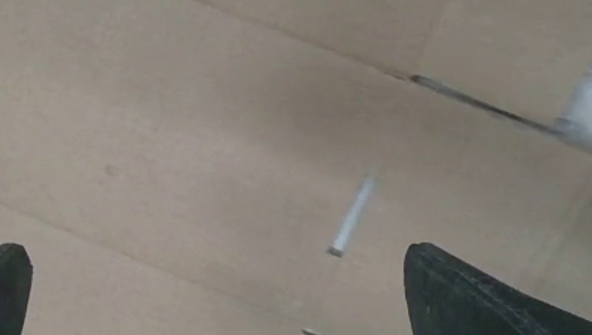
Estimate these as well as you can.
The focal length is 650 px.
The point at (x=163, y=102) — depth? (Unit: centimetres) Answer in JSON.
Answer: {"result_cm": 20.1}
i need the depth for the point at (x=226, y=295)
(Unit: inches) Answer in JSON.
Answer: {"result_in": 8.7}
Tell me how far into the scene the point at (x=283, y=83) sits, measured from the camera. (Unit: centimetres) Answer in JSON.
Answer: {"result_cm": 19.5}
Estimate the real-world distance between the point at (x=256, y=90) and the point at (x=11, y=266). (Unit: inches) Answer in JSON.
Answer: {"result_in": 3.7}
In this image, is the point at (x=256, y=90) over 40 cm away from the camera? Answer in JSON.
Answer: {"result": false}
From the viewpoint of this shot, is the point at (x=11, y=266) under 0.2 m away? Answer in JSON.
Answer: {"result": true}
